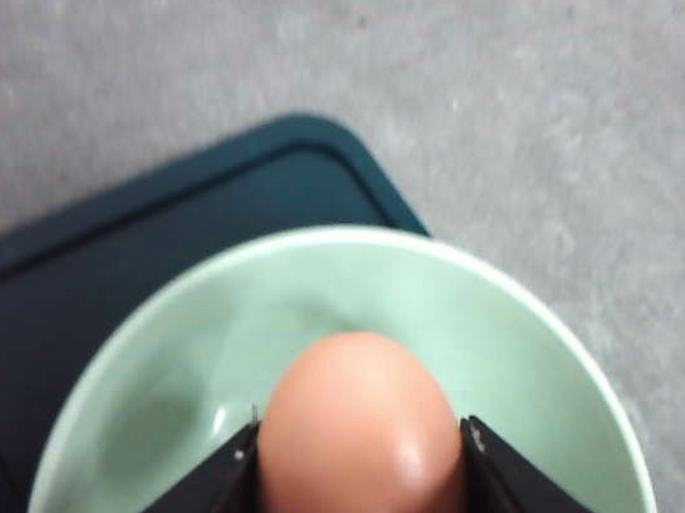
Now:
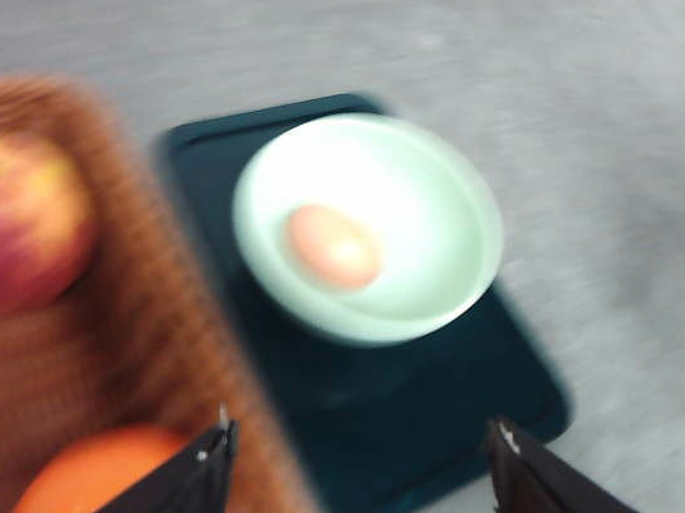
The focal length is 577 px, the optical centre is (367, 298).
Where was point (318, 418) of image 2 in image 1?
out of view
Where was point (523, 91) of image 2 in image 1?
[570, 53]
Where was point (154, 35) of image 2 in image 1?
out of view
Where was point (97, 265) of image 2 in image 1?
out of view
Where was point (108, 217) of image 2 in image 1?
out of view
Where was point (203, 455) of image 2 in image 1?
on the gripper
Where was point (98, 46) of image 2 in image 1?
out of view
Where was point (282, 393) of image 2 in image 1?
out of view
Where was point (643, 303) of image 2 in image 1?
out of view
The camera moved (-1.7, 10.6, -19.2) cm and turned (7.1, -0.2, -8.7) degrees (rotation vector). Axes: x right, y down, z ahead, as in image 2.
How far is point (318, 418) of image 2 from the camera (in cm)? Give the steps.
Match in image 1: out of view, so can't triangulate
Estimated depth ~ 31.0 cm
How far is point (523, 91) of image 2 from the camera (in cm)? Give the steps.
Match in image 1: (570, 53)
Lens distortion: small
With the camera's turn undone = (570, 53) rotated by (-7.1, 0.2, 8.7) degrees = (592, 165)
Parallax in y = 165 - 91 = 74 px
Pixels from centre = 165 - 298 = -133 px
Depth = (focal length * move down - pixels from centre * move ahead) / parallax = (577 * 10.6 - (-133) * (-19.2)) / 74 = (6116.2 - 2553.6) / 74 = 3562.6 / 74 = 48.1 cm
